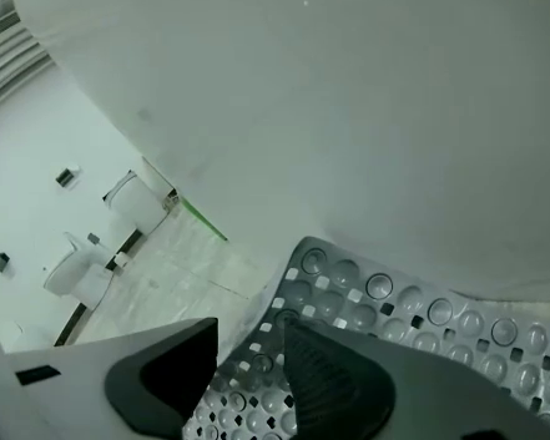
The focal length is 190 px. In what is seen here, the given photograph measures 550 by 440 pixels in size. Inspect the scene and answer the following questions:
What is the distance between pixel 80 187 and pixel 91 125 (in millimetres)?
732

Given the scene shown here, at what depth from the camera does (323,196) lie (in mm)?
112

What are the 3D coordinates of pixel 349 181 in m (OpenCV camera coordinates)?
(0.039, -0.020, 0.095)

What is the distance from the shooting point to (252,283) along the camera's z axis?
0.28 metres

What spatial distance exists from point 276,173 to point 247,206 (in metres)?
0.05

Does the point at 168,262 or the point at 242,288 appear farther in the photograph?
the point at 168,262

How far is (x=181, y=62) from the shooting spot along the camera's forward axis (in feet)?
0.25

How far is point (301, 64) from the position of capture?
6.2 cm

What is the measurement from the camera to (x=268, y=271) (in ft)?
0.89

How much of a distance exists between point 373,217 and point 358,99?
0.214 ft

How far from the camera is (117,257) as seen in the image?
1.20 meters

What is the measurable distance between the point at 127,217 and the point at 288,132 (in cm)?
169.0

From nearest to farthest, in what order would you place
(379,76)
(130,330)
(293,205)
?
(379,76), (293,205), (130,330)

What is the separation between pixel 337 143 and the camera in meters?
0.08

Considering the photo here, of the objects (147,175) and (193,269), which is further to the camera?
(147,175)

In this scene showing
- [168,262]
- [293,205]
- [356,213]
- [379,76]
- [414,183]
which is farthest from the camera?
[168,262]

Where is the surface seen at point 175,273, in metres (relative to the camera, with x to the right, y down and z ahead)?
(-0.280, 0.153, 0.474)

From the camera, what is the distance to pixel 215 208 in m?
0.20

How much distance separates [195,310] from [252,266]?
14.0 cm

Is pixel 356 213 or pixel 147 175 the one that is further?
pixel 147 175

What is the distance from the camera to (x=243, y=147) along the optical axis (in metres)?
0.11

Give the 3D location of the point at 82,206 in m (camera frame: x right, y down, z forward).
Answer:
(-1.944, -0.161, 1.347)

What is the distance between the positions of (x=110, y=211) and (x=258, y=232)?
220.2cm
